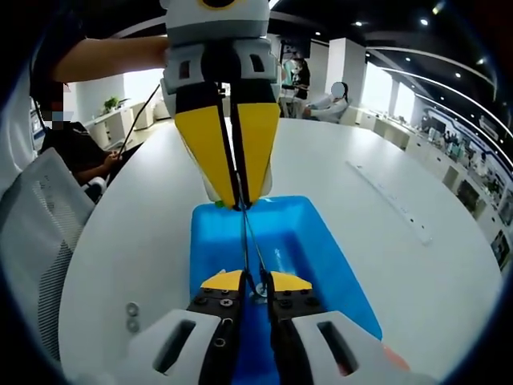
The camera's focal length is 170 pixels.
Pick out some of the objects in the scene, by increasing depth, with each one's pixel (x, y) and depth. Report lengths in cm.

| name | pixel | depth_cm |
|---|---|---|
| small metal nut | [312, 301] | 6.8 |
| small metal nut | [286, 303] | 7.0 |
| blue plastic tray | [292, 237] | 19.7 |
| white cabinet | [368, 120] | 234.7 |

